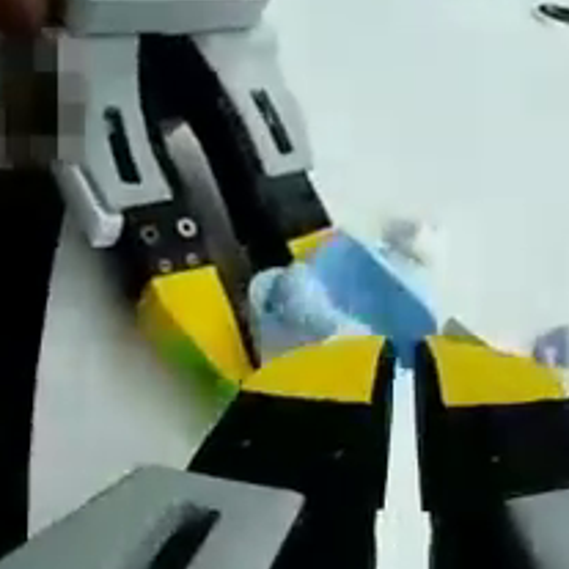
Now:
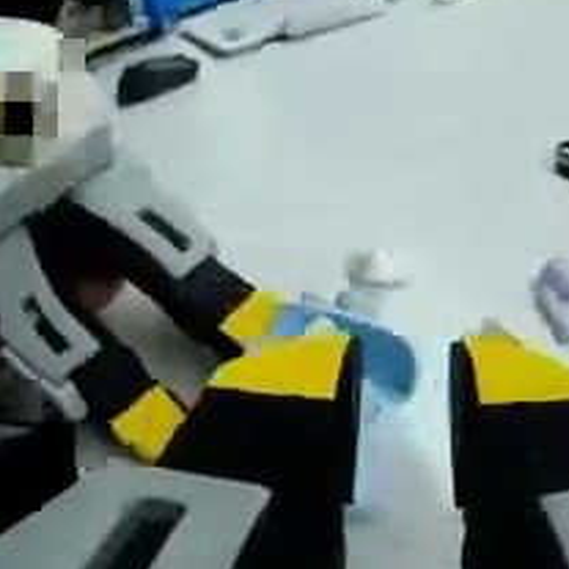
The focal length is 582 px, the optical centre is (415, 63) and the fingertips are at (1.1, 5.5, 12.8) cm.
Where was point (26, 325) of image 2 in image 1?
[101, 135]
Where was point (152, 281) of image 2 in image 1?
[234, 157]
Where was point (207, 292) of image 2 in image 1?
[289, 203]
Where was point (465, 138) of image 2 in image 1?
[524, 164]
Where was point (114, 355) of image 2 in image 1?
[175, 211]
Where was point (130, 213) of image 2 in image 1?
[245, 86]
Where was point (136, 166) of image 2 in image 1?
[267, 43]
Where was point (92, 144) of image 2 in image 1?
[247, 6]
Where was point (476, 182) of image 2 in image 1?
[522, 212]
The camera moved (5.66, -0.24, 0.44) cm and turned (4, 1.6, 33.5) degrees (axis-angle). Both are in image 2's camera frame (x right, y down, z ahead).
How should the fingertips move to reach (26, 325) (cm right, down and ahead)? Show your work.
Match in image 1: (101, 135)
Lens distortion: too large to triangulate
Depth by eye ≈ 13.9 cm
Right of the camera ≈ -12.2 cm
Down from the camera ≈ 8.3 cm
From the fingertips = (right, down, depth) - fingertips = (-12.2, 8.3, 13.9) - (1.1, 5.5, 12.8) = (-13.3, 2.8, 1.1) cm
Between the fingers? no
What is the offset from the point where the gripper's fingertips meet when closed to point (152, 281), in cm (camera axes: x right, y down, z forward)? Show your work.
Match in image 1: (234, 157)
Lens distortion: too large to triangulate
Depth by eye ≈ 17.7 cm
Right of the camera ≈ -9.1 cm
Down from the camera ≈ 7.6 cm
From the fingertips = (right, down, depth) - fingertips = (-9.1, 7.6, 17.7) - (1.1, 5.5, 12.8) = (-10.2, 2.1, 4.9) cm
Between the fingers? no
